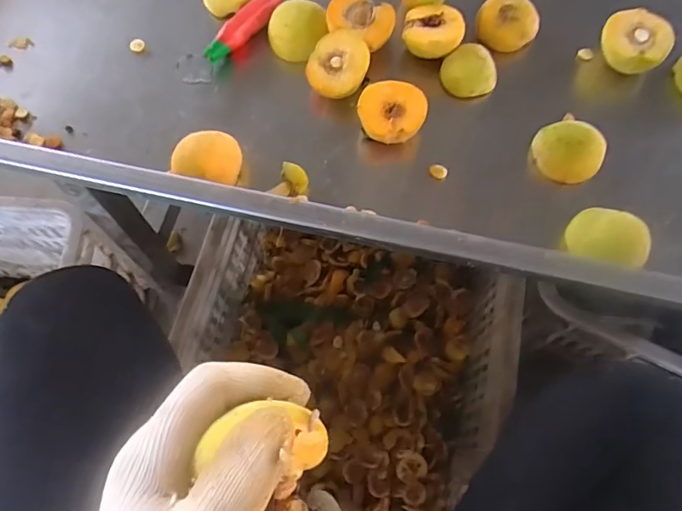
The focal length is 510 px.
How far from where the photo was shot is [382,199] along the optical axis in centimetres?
46.7

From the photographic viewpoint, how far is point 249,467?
0.180 meters

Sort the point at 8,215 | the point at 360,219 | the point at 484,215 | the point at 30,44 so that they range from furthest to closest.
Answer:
the point at 8,215 > the point at 30,44 > the point at 484,215 > the point at 360,219

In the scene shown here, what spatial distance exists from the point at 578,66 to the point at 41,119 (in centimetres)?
54.2

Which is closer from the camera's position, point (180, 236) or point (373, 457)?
point (373, 457)

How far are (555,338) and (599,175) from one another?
26.1 cm

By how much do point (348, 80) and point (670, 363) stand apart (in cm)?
45.2

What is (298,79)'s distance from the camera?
20.14 inches

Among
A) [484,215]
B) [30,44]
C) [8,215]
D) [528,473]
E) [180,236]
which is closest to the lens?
[528,473]

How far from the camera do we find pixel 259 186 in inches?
18.68

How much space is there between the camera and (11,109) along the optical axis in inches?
19.99

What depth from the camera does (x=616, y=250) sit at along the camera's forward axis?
421mm

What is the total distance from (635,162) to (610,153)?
0.075 feet

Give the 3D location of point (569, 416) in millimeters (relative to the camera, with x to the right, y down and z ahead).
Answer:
(156, 110, 348)

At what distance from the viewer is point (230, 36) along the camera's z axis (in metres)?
0.514

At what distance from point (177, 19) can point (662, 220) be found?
0.525 metres

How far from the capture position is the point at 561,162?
0.446 meters

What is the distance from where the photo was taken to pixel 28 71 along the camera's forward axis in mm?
536

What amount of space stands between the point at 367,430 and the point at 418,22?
49.6 cm

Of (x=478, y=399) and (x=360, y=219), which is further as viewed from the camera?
(x=478, y=399)

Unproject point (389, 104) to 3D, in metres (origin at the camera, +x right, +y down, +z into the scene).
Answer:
(0.043, -0.135, 0.456)

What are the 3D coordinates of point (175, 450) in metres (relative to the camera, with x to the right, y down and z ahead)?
(-0.065, 0.076, 0.200)

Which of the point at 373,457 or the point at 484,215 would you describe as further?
the point at 373,457
